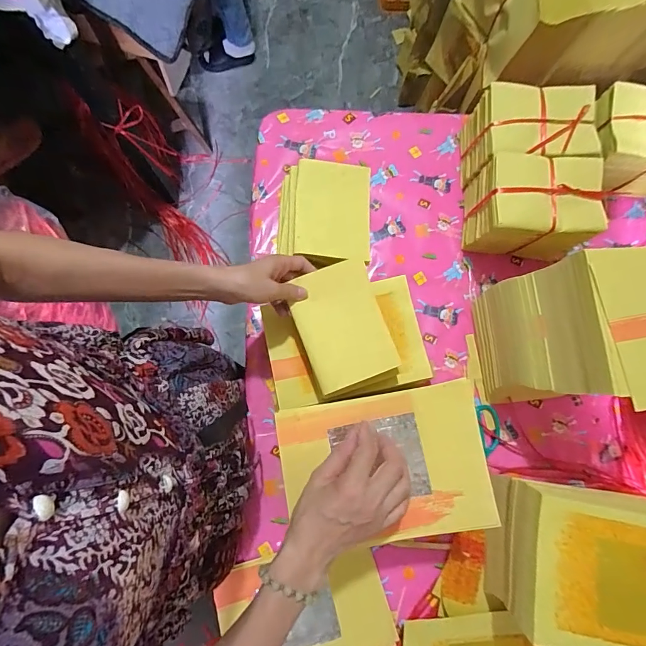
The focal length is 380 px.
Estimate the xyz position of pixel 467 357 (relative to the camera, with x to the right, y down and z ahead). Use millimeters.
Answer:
(244, 58, 648)

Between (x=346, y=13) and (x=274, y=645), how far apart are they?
205.3cm

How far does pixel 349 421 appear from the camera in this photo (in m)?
0.46

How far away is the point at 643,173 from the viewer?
628mm

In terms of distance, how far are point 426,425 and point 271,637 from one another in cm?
25.7

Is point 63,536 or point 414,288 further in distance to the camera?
point 414,288

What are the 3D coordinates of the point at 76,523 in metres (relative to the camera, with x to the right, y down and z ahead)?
(-0.134, 0.109, 0.208)

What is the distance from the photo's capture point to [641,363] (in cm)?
40.6

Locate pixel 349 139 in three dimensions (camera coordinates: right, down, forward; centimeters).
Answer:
(5.0, -34.2, 71.3)

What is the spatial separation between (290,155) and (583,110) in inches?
18.61

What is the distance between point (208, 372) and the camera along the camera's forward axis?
51.7 centimetres

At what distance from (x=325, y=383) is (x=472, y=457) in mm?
194

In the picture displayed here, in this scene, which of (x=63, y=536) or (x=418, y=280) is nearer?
(x=63, y=536)

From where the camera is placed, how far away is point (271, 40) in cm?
160.2

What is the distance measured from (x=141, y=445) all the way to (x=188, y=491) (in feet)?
0.23

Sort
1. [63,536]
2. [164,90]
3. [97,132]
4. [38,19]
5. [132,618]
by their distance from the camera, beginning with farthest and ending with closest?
1. [164,90]
2. [97,132]
3. [38,19]
4. [132,618]
5. [63,536]

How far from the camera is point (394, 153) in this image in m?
0.71

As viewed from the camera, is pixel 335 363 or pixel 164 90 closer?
pixel 335 363

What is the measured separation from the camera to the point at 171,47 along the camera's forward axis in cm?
97.0

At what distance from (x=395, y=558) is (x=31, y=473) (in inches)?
21.50

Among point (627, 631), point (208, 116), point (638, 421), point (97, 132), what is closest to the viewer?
point (627, 631)

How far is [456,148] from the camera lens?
28.23 inches

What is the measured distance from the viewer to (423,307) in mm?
660
